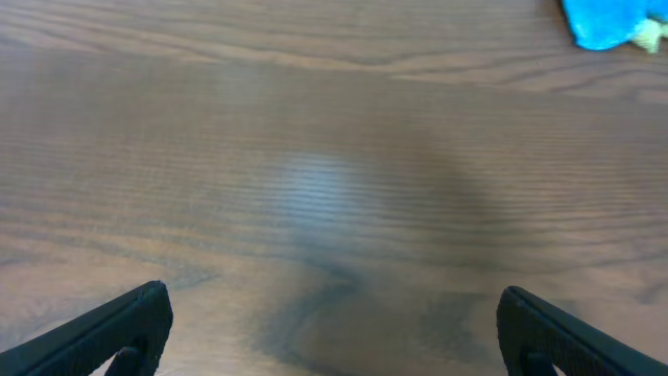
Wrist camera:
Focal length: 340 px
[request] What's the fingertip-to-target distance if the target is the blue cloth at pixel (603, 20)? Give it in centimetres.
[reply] About 40.4 cm
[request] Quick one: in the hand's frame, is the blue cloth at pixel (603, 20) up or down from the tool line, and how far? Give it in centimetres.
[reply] Up 8.3 cm
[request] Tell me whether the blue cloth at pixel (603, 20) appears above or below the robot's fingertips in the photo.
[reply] Above
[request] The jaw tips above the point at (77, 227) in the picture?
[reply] No
